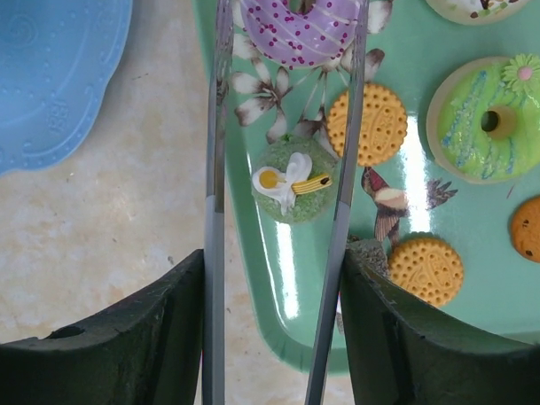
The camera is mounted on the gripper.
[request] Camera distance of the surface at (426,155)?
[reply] 9 inches
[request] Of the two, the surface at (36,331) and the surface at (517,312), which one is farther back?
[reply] the surface at (36,331)
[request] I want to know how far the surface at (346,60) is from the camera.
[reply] 9 inches
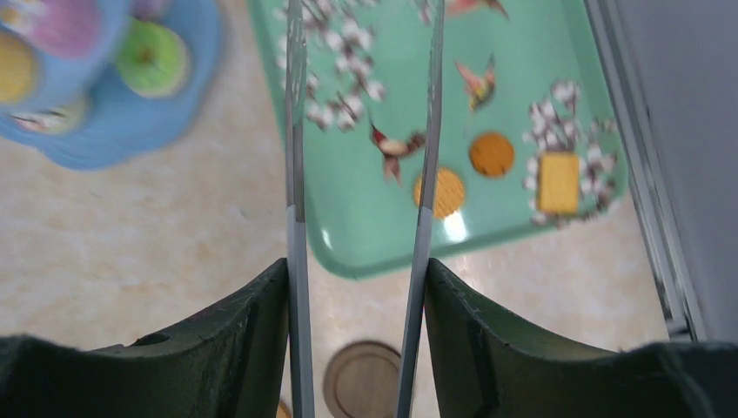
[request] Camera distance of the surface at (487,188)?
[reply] 14 inches
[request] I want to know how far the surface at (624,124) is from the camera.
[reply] 14 inches
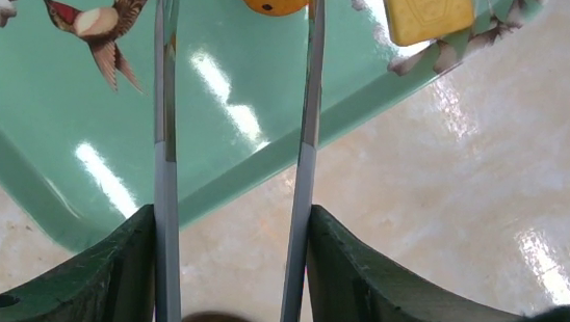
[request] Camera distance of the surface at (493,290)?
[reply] 11 inches
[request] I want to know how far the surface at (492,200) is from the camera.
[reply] 10 inches
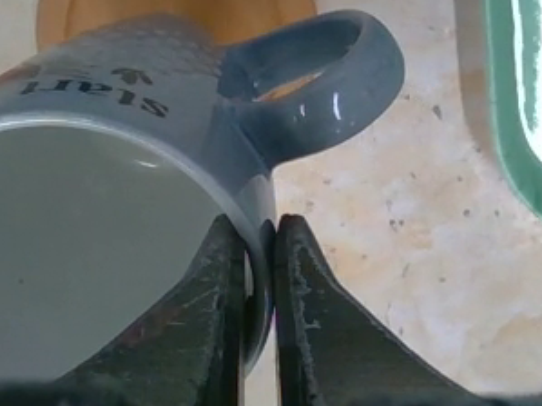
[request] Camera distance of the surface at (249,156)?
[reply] 5 inches
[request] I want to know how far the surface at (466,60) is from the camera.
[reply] 10 inches
